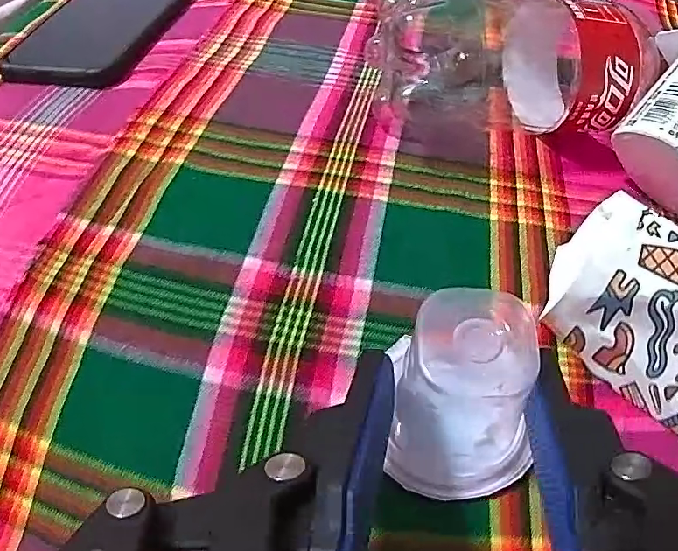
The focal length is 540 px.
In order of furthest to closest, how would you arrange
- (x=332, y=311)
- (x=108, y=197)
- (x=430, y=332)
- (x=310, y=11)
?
(x=310, y=11) > (x=108, y=197) > (x=332, y=311) > (x=430, y=332)

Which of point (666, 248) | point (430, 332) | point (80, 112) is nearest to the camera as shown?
point (430, 332)

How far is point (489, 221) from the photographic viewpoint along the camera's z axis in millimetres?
180

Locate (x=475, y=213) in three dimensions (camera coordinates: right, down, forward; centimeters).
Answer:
(4.7, -2.1, 18.2)

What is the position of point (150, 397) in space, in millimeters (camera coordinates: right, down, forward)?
(-50, 32, 133)

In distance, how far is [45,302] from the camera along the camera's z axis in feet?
0.483

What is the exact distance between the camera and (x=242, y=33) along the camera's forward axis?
249 mm

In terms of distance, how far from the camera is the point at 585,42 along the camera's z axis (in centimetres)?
16.9

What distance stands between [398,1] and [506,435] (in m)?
0.146

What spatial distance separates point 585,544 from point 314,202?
139mm

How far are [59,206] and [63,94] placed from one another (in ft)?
0.246

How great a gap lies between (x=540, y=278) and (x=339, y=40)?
0.161 m

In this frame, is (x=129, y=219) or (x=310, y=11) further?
(x=310, y=11)

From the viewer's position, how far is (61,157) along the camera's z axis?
0.185 meters

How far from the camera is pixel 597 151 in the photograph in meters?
0.210

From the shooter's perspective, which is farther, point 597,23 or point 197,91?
point 197,91

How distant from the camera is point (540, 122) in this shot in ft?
0.633

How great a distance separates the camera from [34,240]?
16.0 cm

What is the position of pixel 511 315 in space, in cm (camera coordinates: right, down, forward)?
(3.4, 0.8, 10.5)

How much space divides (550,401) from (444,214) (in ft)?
0.322

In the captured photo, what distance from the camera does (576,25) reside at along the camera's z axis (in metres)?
0.169

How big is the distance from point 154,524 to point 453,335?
6.4 cm

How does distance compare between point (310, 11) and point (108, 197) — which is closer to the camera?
point (108, 197)
